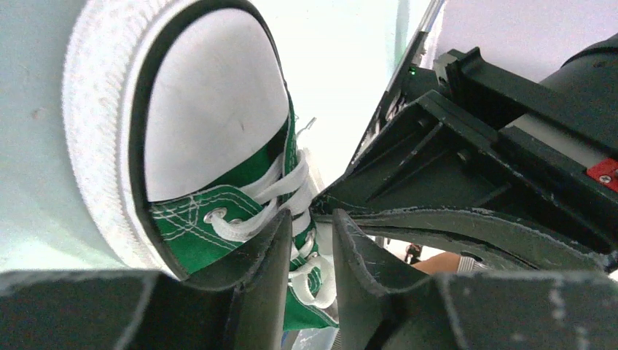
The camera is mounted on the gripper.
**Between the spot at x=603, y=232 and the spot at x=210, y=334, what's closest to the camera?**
The spot at x=210, y=334

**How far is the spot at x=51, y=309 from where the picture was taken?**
3.2 cm

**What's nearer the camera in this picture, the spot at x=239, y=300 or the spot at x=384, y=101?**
The spot at x=239, y=300

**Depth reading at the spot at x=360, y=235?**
10.5 cm

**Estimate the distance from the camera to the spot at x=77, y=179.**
9.5 cm

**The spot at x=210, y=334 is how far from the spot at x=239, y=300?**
1.3 cm

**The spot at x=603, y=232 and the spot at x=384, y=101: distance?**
38.5 cm

